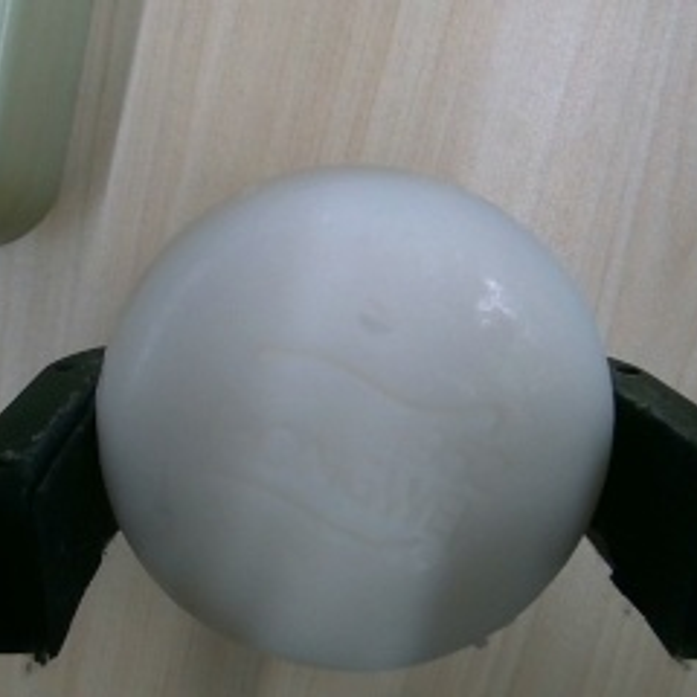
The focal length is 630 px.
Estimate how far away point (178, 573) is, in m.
0.078
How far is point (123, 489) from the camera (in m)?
0.078
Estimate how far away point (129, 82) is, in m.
0.140
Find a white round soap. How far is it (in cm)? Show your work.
Pixel: (355, 387)
Edges: (132, 305), (582, 530)
Size in pixels = sqrt((582 - 132)**2 + (530 - 305)**2) = 503 px
Real size ~ 6.1 cm
Depth = focal length * real size / size in pixels = 630 * 6.1 / 503 = 7.6 cm
